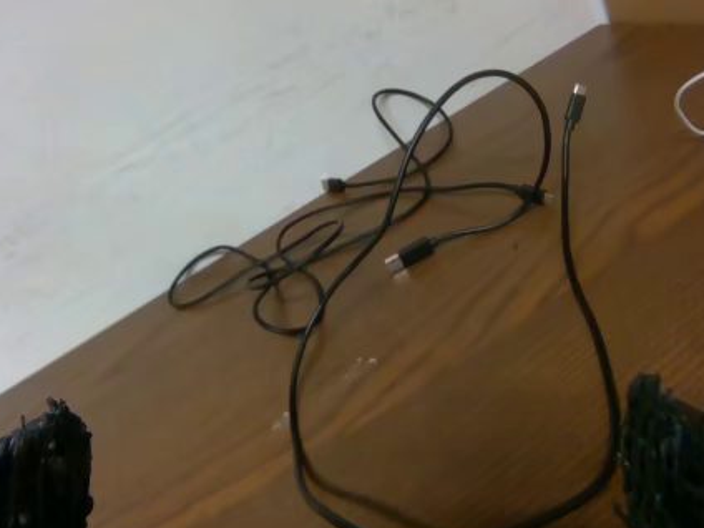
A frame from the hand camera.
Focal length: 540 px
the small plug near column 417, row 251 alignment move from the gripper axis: 6.0 cm to the right, 10.6 cm down
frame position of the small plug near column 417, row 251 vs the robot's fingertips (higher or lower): higher
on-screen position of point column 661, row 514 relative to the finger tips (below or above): below
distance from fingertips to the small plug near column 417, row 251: 35.0 cm
